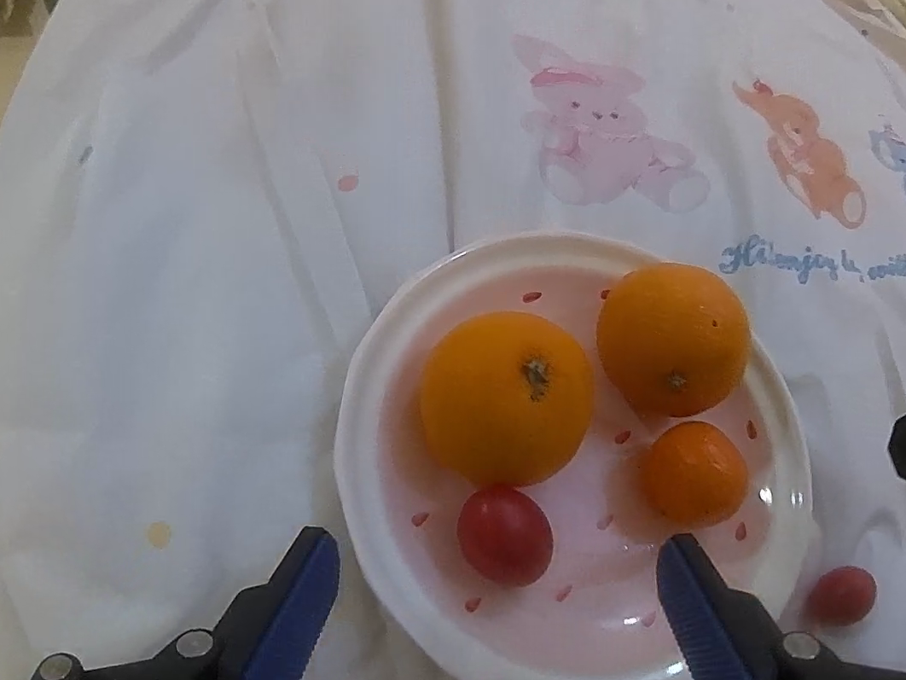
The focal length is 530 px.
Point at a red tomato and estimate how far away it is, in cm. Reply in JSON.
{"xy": [504, 534], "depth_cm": 16.8}
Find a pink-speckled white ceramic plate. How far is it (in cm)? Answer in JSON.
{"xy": [580, 646], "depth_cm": 18.0}
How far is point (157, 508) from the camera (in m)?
0.154
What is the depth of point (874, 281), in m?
0.275
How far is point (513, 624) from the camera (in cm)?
17.8
